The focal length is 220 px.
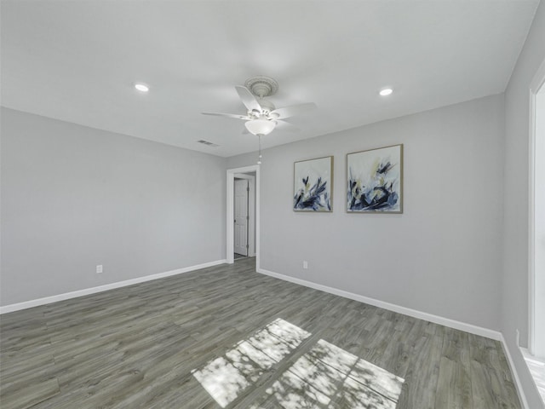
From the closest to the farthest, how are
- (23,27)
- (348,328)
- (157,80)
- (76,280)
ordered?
(23,27) → (157,80) → (348,328) → (76,280)

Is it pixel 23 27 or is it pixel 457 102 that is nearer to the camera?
pixel 23 27

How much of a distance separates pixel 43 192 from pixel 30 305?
1.55 metres

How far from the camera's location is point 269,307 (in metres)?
3.13

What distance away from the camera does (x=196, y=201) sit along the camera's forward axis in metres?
4.97

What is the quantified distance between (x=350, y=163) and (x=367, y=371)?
2583 millimetres

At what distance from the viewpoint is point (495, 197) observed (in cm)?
237

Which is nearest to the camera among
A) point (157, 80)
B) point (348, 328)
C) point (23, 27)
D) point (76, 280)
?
point (23, 27)

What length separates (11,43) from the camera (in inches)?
67.4

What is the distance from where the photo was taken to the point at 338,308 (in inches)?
122

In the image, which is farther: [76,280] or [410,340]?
[76,280]

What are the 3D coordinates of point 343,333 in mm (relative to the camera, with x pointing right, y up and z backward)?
(793, -1439, -2479)

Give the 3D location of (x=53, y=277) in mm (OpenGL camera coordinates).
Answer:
(-3175, -1054, -3217)

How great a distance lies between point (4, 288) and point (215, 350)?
301cm

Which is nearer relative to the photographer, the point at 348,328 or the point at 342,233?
the point at 348,328

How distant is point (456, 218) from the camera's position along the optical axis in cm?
258

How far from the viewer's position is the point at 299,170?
161 inches

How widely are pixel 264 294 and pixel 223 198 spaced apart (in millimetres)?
2722

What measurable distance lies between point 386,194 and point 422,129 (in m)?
0.91

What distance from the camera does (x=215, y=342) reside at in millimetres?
2285

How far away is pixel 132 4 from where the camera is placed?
1.37 metres

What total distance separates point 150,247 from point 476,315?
195 inches

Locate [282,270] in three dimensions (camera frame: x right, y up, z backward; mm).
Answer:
(192, -1296, -4363)
